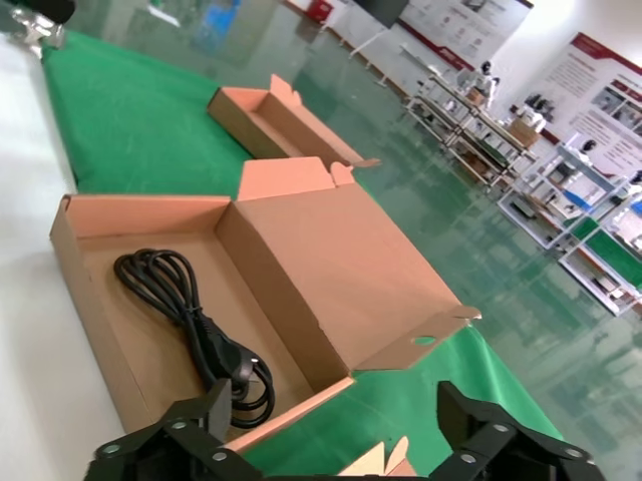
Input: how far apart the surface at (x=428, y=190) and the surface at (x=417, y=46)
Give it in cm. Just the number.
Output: 349.2
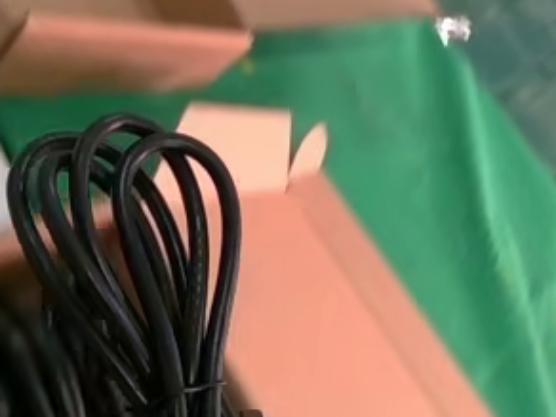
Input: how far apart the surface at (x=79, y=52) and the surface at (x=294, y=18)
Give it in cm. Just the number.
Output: 16.9
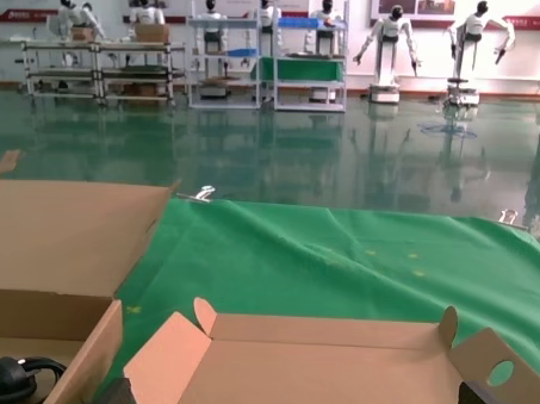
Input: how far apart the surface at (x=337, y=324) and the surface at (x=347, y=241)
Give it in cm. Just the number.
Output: 20.7
